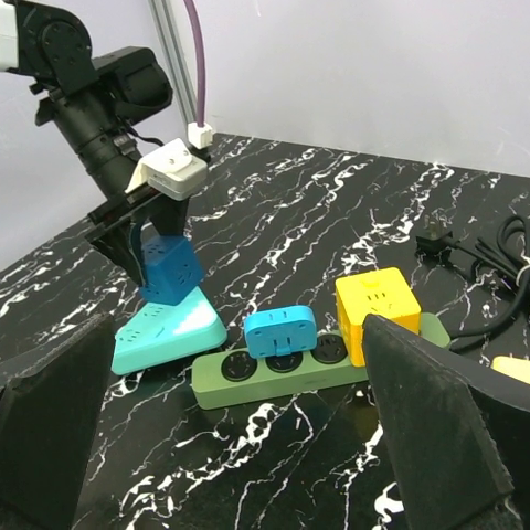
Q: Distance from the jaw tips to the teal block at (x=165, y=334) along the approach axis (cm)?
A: Approximately 16.4 cm
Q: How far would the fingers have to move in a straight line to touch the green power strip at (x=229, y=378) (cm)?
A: Approximately 28.0 cm
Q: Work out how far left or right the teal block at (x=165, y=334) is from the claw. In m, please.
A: 0.079 m left
